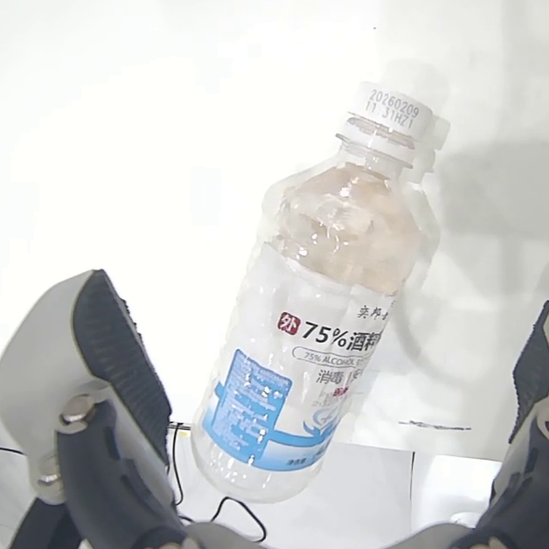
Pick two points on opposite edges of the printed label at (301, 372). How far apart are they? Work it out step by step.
True size ~ 5.3 cm
Opposite edges: (227, 342), (350, 393)
Apparent size = sqrt((350 - 227)**2 + (393 - 342)**2) = 133 px
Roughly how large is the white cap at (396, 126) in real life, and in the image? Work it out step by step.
True size ~ 2.7 cm
Opposite edges: (350, 106), (422, 137)
Apparent size = sqrt((422 - 350)**2 + (137 - 106)**2) = 78 px
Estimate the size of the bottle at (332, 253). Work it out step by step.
True size ~ 16.9 cm
Opposite edges: (250, 500), (387, 89)
Apparent size = sqrt((387 - 250)**2 + (500 - 89)**2) = 433 px
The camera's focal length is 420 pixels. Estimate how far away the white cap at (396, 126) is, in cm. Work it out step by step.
Depth = focal length * true size / apparent size = 420 * 2.7 / 78 = 14.5 cm
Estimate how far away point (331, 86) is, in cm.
18.4
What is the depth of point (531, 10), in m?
0.156
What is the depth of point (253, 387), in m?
0.159
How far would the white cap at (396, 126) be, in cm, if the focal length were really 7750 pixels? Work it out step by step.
Depth = focal length * true size / apparent size = 7750 * 2.7 / 78 = 268.3 cm
